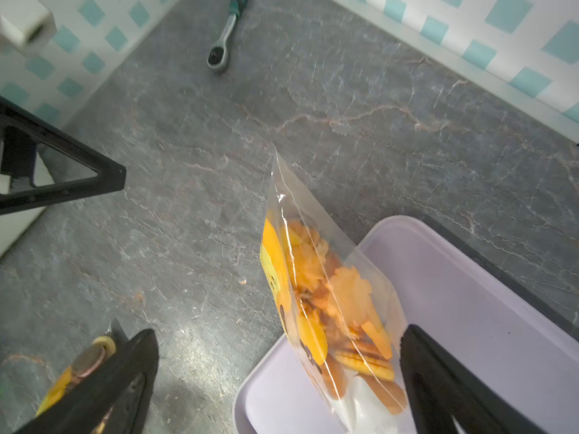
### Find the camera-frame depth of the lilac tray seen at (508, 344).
21.7 cm.

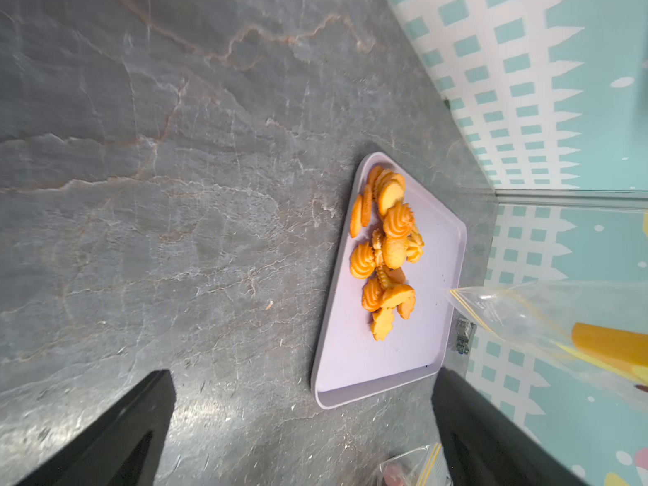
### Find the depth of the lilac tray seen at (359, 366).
35.2 cm.

